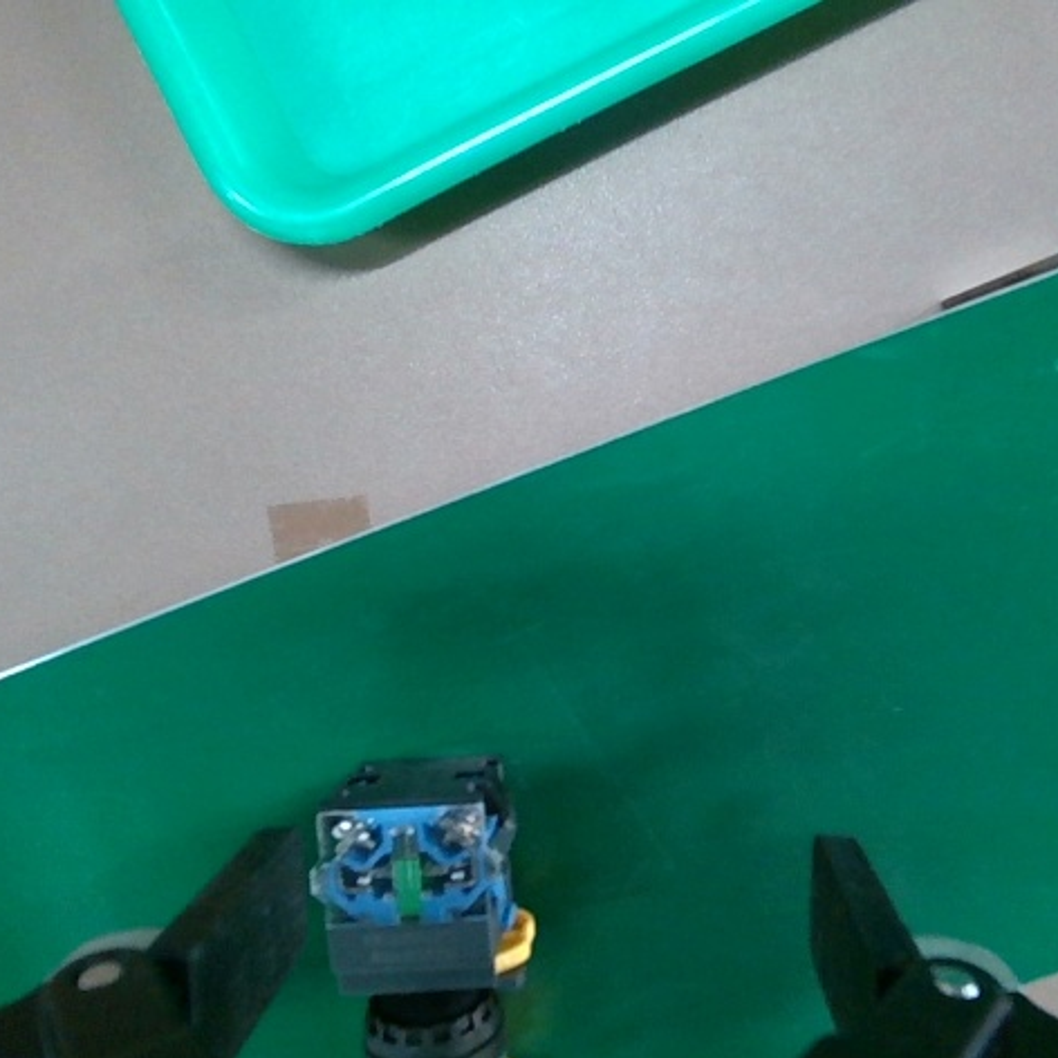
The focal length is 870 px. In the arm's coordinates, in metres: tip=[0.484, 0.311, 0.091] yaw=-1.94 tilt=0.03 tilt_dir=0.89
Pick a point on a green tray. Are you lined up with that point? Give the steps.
Green tray: at (330, 113)
Going straight down, the gripper lands at: (574, 803)
Offset right in the image ≈ -0.068 m
Offset up in the image ≈ 0.170 m
Image right, in the arm's axes = (cos(yaw), sin(yaw)) = (cos(-1.94), sin(-1.94)) = (-0.361, -0.933)
Image up, in the arm's axes = (-sin(yaw), cos(yaw)) = (0.933, -0.361)
Move = offset right × image right + offset up × image up = -0.068 × (-0.361, -0.933) + 0.170 × (0.933, -0.361) = (0.183, 0.002) m
Target = tip + move = (0.484, 0.311) + (0.183, 0.002) = (0.667, 0.313) m
Length of the move = √(0.183² + 0.002²) = 0.183 m
Lined up (within 0.02 m)? 0.183 ≥ 0.02, so no
